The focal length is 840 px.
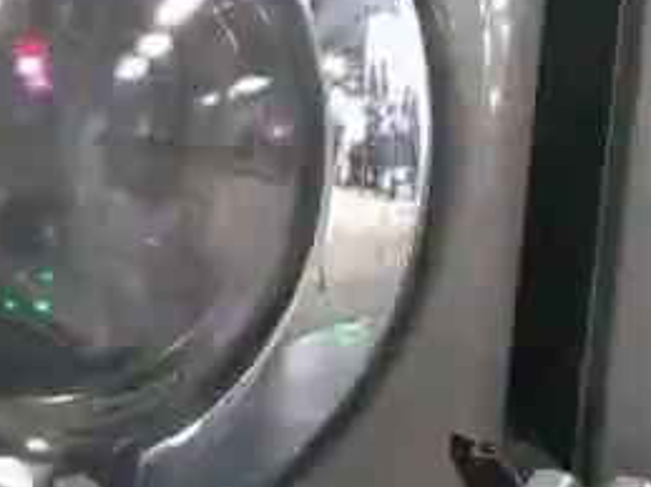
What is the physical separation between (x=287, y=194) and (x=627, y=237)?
0.237m

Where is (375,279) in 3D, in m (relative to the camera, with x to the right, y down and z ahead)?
(0.032, 0.025, 0.561)

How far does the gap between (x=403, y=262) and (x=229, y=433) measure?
0.165 meters

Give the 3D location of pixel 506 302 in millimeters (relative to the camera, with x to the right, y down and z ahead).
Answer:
(128, 43, 604)

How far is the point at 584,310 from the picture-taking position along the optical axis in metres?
0.604

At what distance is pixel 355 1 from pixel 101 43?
6.88 inches

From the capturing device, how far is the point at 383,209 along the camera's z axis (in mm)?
554

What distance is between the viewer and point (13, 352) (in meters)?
0.577

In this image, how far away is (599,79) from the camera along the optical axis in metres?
0.589

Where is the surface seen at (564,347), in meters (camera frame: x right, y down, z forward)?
(0.169, 0.075, 0.608)

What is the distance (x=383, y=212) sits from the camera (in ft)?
1.817

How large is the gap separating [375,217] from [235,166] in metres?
0.102

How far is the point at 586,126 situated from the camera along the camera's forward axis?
592 mm

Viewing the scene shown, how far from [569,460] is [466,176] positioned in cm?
22.1

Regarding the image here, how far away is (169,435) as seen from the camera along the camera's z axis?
22.05 inches

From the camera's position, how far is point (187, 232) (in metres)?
0.574

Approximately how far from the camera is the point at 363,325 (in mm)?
565

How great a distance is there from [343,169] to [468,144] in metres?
0.093
